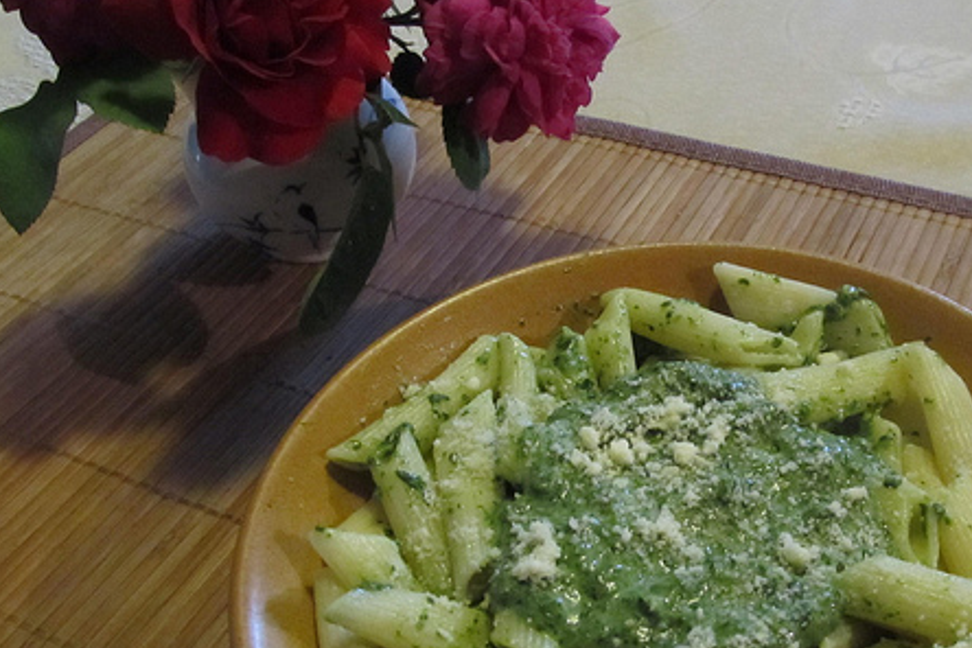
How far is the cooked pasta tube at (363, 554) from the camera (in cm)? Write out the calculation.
Opposite edges: (310, 535), (416, 585)
Real size: about 2.8 cm
Size in pixels = sqrt((416 - 310)^2 + (585 - 535)^2) = 117 px
Focal length: about 1220 px
Depth = focal length * real size / size in pixels = 1220 * 2.8 / 117 = 29.2 cm
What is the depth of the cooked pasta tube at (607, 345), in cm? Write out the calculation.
Opposite edges: (608, 295), (625, 378)
Real size: about 2.4 cm
Size in pixels = sqrt((625 - 608)^2 + (378 - 295)^2) = 85 px
Depth = focal length * real size / size in pixels = 1220 * 2.4 / 85 = 34.4 cm
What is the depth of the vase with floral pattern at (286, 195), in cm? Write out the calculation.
Opposite edges: (184, 179), (417, 158)
Real size: about 8.0 cm
Size in pixels = sqrt((417 - 184)^2 + (179 - 158)^2) = 234 px
Depth = focal length * real size / size in pixels = 1220 * 8.0 / 234 = 41.7 cm
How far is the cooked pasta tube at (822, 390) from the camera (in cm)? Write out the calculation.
Opposite edges: (759, 385), (906, 356)
Real size: about 4.1 cm
Size in pixels = sqrt((906 - 759)^2 + (385 - 356)^2) = 150 px
Depth = focal length * real size / size in pixels = 1220 * 4.1 / 150 = 33.3 cm
